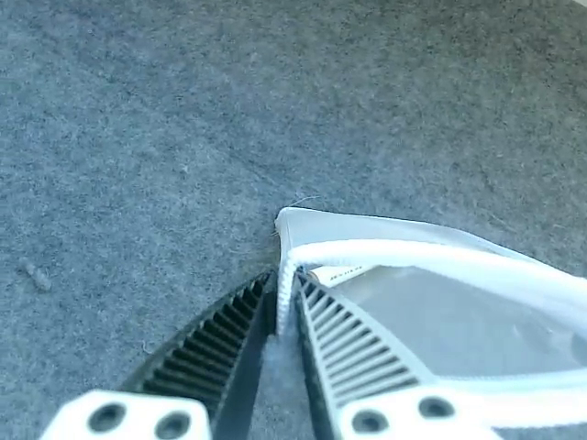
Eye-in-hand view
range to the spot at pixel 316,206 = 32.3 centimetres
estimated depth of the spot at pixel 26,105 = 31.8 centimetres
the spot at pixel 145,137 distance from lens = 32.2 centimetres
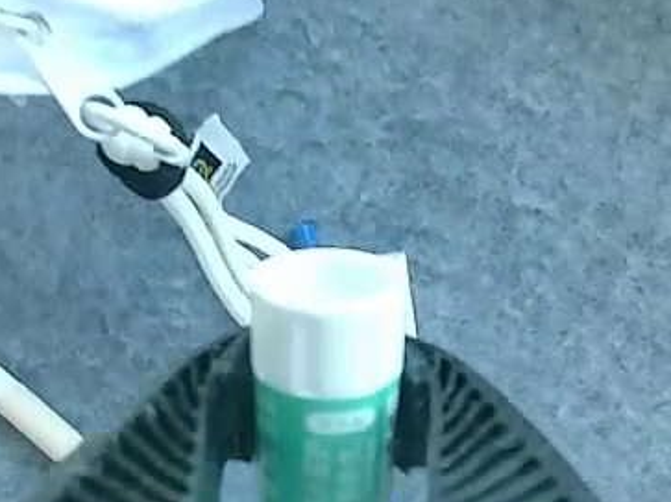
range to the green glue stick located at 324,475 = 11.6 centimetres
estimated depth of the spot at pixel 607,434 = 30.2 centimetres
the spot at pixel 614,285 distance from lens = 31.0 centimetres
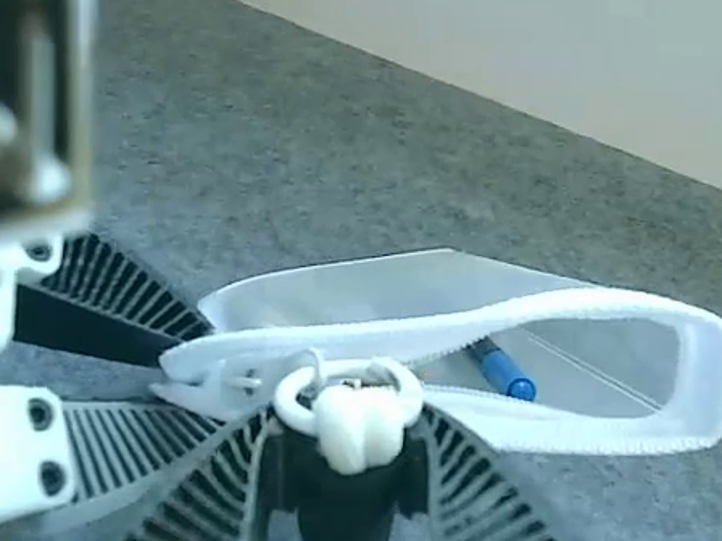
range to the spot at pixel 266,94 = 48.6 centimetres
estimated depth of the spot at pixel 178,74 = 49.0 centimetres
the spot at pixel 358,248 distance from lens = 38.6 centimetres
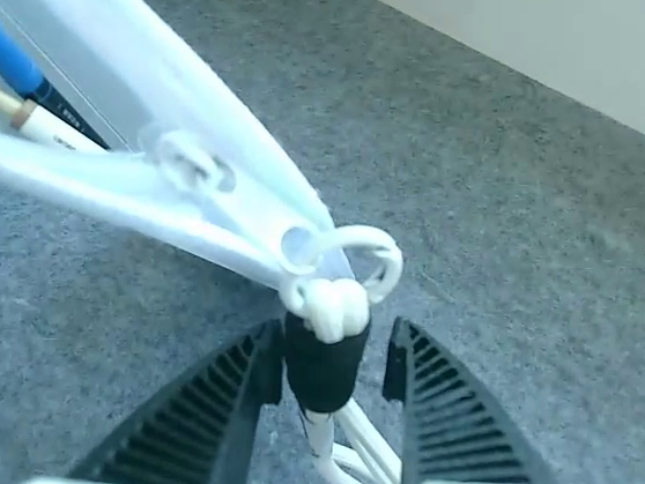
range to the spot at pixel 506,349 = 26.4 centimetres
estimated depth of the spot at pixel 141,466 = 8.0 centimetres
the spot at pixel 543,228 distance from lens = 31.8 centimetres
